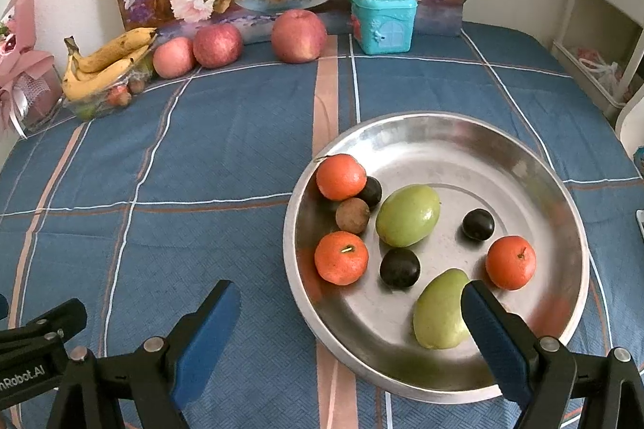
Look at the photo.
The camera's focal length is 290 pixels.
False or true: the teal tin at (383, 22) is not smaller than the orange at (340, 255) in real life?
true
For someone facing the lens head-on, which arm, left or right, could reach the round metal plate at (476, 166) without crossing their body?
left
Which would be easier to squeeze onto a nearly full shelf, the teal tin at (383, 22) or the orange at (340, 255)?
the orange
